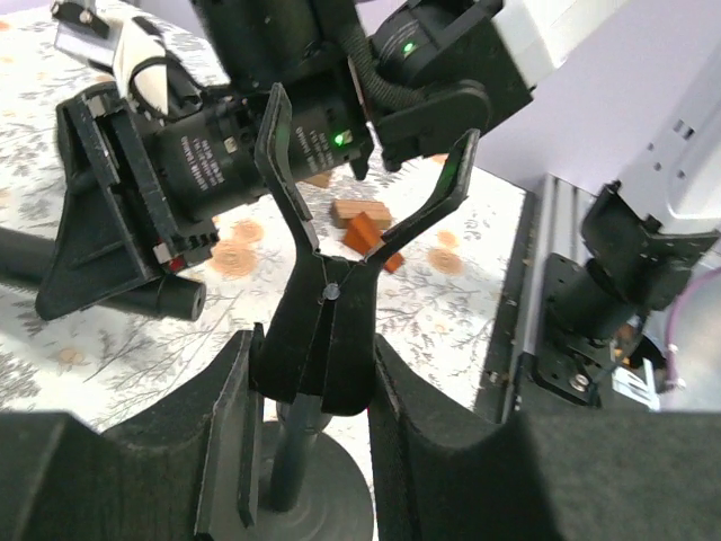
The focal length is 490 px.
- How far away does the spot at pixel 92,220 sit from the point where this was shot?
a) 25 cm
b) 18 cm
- a)
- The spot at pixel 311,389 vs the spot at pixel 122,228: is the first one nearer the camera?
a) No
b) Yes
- b)
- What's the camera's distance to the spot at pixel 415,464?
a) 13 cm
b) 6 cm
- b)
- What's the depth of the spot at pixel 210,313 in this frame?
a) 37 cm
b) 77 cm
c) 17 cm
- a)
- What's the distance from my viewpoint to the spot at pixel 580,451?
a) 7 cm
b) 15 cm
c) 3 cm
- c)
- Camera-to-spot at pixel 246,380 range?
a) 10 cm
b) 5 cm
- a)
